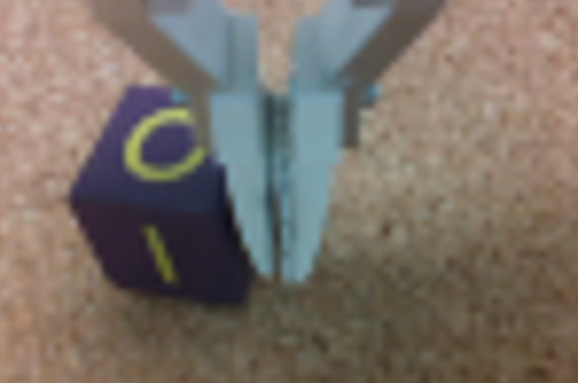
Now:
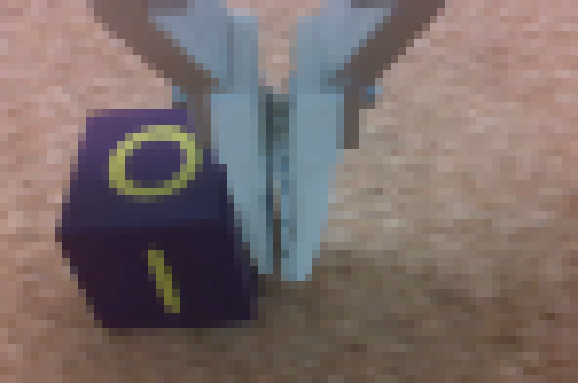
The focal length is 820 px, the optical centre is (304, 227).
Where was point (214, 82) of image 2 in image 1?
moved
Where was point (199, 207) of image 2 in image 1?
moved
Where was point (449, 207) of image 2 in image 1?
hidden
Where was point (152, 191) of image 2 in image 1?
moved
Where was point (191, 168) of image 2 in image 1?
moved
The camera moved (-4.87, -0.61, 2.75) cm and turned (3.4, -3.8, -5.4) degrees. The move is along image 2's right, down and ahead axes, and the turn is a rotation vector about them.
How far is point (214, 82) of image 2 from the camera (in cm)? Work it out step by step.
In image 1: it moved, so can't triangulate
Depth by eye ≈ 14.5 cm
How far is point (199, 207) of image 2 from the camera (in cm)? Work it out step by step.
In image 1: it moved, so can't triangulate
Depth by eye ≈ 16.7 cm
